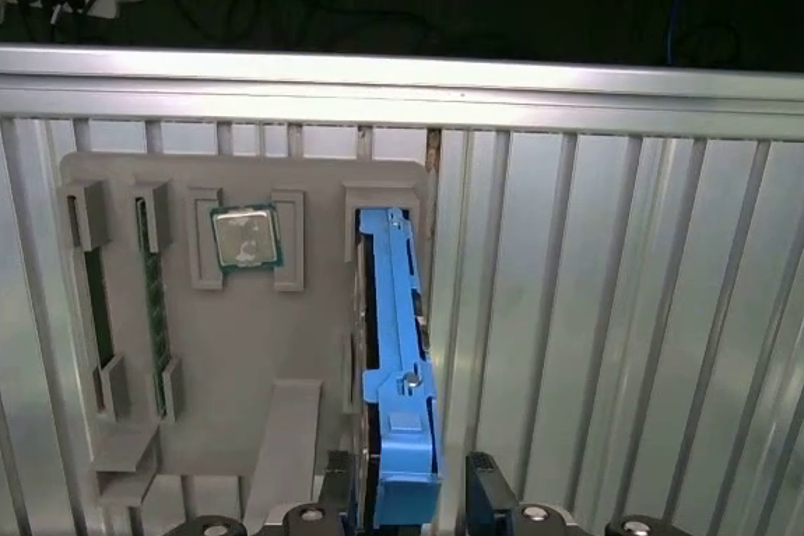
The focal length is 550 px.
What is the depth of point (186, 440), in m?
0.369
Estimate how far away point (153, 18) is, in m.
1.028
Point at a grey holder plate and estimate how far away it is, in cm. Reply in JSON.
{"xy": [213, 379], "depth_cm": 35.5}
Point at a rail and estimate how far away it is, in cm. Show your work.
Pixel: (383, 93)
Opposite edges: (380, 123), (382, 59)
Apparent span = √((382 − 380)² + (123 − 59)²) = 64 px
Real span ≈ 3.4 cm
Distance from the camera = focal length × real span ÷ apparent span = 550 × 3.4 ÷ 64 = 29.2 cm
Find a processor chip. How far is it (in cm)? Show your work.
Pixel: (245, 237)
Opposite edges: (214, 240), (277, 234)
Apparent span = √((277 − 214)² + (240 − 234)²) = 63 px
Real span ≈ 3.5 cm
Distance from the camera = focal length × real span ÷ apparent span = 550 × 3.5 ÷ 63 = 30.6 cm
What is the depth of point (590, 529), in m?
0.422
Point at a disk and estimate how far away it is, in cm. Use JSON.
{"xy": [392, 326], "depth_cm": 21.4}
